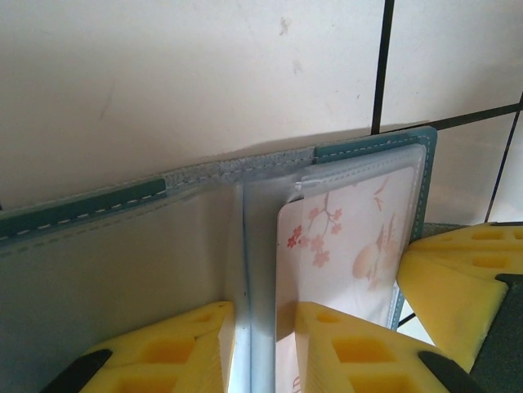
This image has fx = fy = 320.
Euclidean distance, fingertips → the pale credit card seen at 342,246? 3.1cm.
